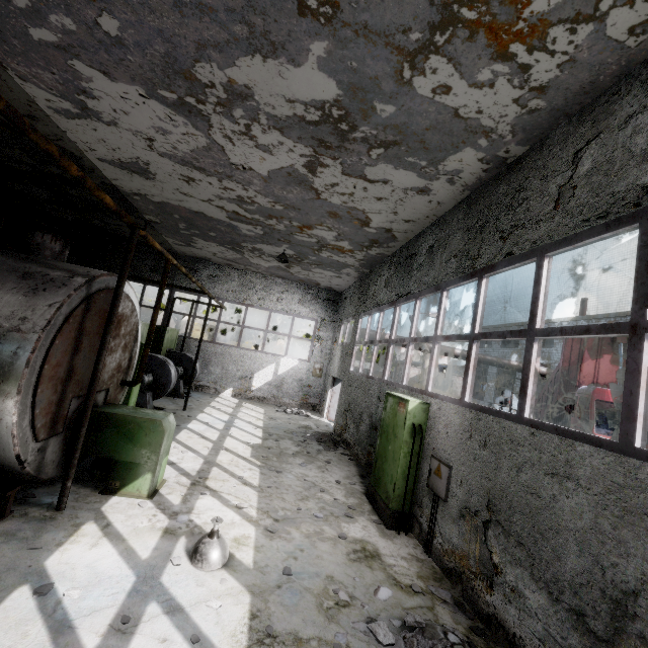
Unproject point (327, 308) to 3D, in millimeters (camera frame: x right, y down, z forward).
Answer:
(204, -901, 18609)

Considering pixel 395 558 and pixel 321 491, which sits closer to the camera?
pixel 395 558

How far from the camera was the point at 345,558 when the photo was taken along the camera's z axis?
5.02 meters

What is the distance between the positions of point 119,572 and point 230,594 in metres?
1.34

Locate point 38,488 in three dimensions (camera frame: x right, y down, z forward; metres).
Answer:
(-4.63, 2.67, 5.26)

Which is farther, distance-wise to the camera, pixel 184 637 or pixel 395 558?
pixel 395 558

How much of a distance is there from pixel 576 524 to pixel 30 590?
18.6ft

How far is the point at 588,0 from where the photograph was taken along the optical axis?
3205 mm

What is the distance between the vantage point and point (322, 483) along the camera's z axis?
7.84 metres

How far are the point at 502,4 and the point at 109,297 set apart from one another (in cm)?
680

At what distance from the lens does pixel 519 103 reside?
4.48 meters

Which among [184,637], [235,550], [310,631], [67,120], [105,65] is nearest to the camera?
[184,637]

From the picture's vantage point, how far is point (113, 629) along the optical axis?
314 centimetres

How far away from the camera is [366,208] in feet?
27.1

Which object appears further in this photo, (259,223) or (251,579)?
(259,223)

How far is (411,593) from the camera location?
14.8ft

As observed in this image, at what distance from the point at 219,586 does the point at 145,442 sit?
278 cm

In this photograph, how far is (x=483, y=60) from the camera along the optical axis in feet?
13.1

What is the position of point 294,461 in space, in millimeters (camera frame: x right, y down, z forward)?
(-834, 3831, 9047)

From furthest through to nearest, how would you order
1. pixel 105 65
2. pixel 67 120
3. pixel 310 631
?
pixel 67 120
pixel 105 65
pixel 310 631

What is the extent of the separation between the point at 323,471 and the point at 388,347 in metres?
3.89

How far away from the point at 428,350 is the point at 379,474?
1308 centimetres

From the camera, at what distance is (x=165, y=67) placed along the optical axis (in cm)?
506
